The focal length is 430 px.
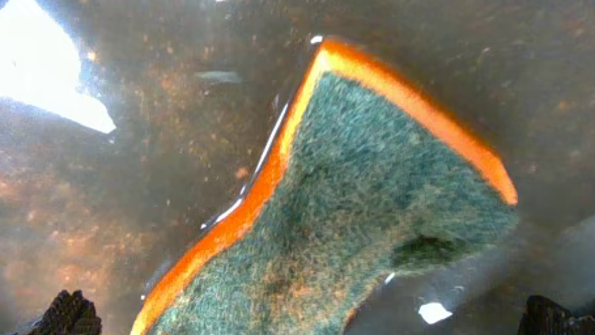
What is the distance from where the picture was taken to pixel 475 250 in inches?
4.74

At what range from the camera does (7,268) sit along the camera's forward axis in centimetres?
12.8

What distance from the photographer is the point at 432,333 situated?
13.2 centimetres

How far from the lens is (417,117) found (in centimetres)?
10.1

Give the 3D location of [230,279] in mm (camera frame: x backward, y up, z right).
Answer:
(-119, -31, -18)

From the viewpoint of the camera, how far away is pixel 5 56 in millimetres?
106

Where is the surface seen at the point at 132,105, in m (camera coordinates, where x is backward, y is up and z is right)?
(-0.109, 0.016, -0.042)

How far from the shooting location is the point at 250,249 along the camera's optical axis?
0.380 feet

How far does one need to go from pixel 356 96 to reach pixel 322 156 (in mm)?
18

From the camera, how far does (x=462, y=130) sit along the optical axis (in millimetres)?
107

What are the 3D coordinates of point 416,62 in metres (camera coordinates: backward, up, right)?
(-0.103, 0.026, 0.029)

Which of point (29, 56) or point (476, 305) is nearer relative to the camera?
point (29, 56)

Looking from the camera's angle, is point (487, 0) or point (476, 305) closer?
point (487, 0)

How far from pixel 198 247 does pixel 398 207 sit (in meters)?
0.057

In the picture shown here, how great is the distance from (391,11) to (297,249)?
6.6 centimetres

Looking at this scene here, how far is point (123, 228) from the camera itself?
122 millimetres

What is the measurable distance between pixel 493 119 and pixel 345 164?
40 mm

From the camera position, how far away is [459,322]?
0.131 m

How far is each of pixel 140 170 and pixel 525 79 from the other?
102mm

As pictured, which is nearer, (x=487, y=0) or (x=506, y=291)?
(x=487, y=0)

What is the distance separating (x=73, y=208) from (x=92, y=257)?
0.016 meters
